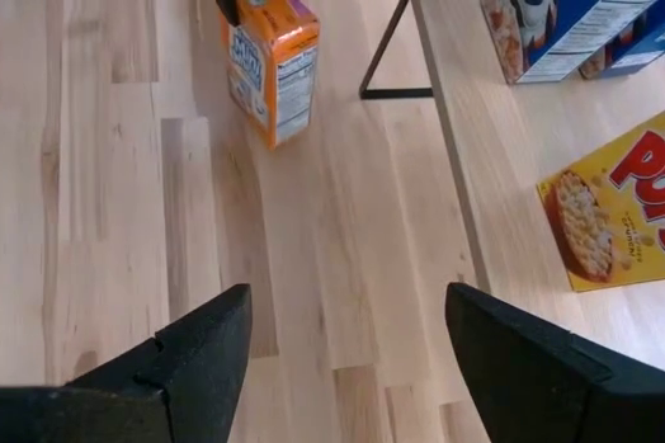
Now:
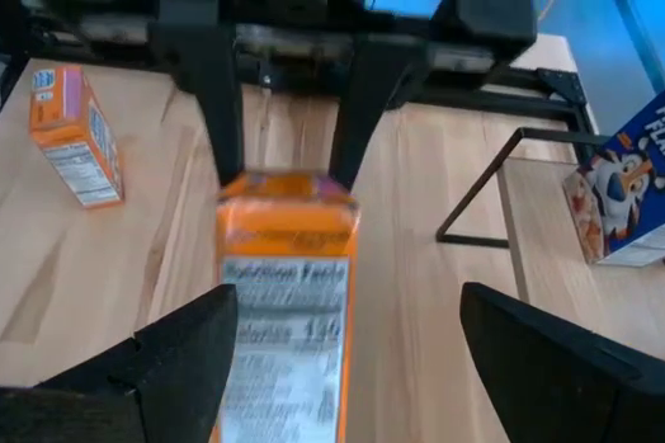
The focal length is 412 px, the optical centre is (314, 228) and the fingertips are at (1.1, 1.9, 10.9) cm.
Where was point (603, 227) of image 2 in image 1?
[522, 40]
